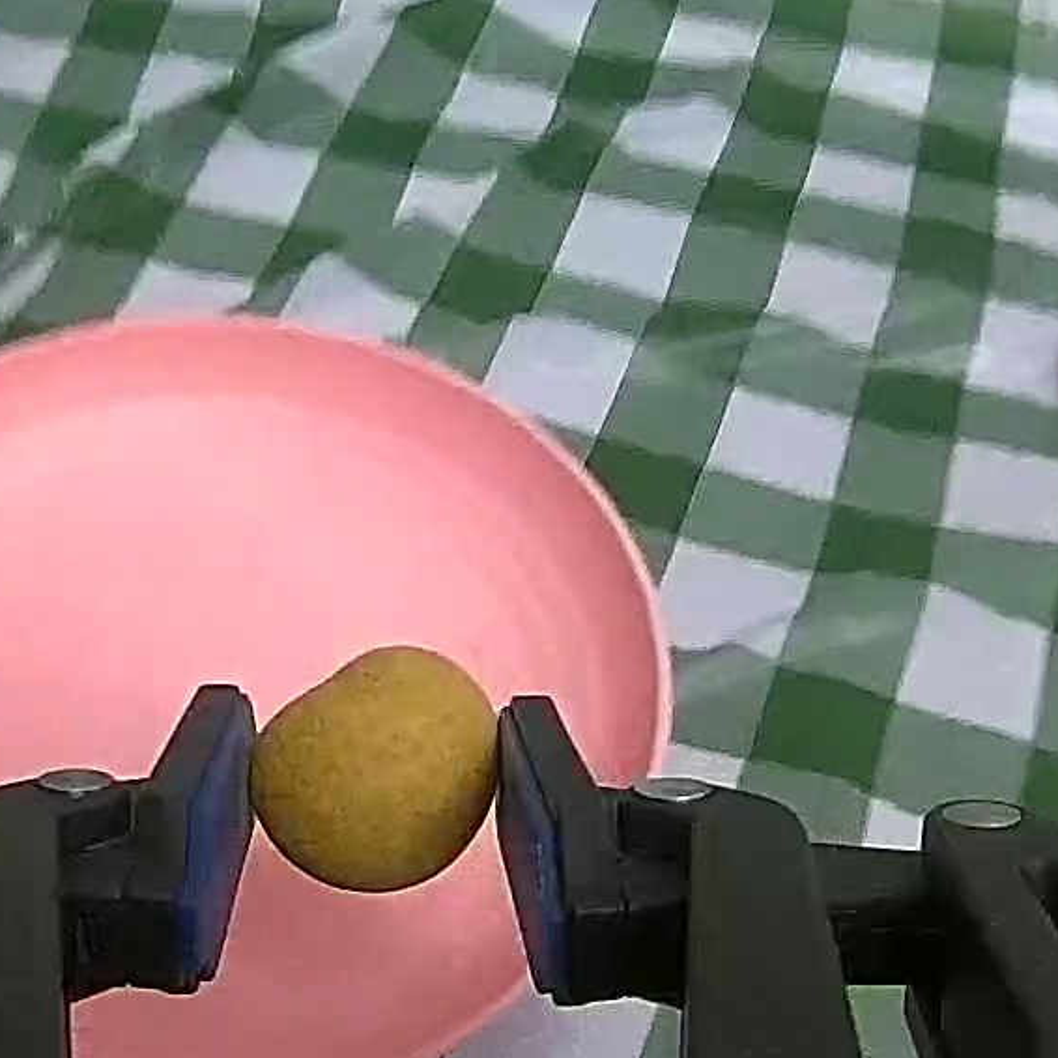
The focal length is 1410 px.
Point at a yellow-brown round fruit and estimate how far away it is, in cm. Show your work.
Pixel: (372, 767)
Edges: (277, 848), (492, 702)
Size in the image = sqrt((492 - 277)^2 + (848 - 702)^2) = 260 px
Physical size ≈ 2.7 cm
Depth = focal length * physical size / size in the image = 1410 * 2.7 / 260 = 14.6 cm
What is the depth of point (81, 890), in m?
0.09
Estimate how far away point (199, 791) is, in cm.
11.1
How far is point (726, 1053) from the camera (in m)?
0.07
